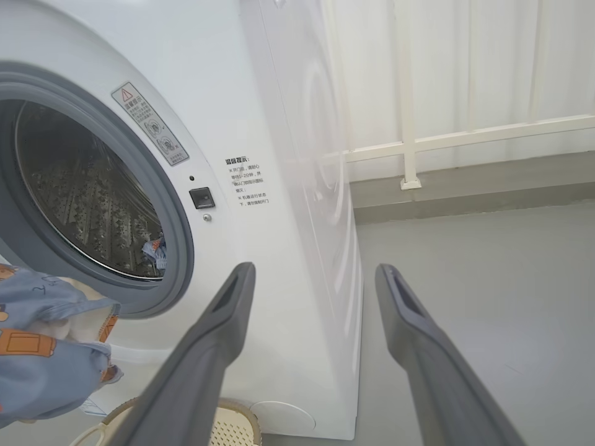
Q1. Quick one: depth of the spot at pixel (246, 109), in cm?
A1. Approximately 23.7 cm.

Q2. Which of these is closer to the viewer: the spot at pixel (454, 168) or the spot at pixel (530, 419)?
A2. The spot at pixel (530, 419).

Q3. Estimate the distance between the camera and the spot at pixel (3, 179). Measure in cm.
A3. Approximately 40.7 cm.

Q4. which one closer to camera, the spot at pixel (74, 93) or the spot at pixel (538, 80)?
A4. The spot at pixel (74, 93).

Q5. Judging from the image, how far is the spot at pixel (571, 136) from the spot at pixel (538, 80), in cm?
A5. Approximately 25.3 cm.

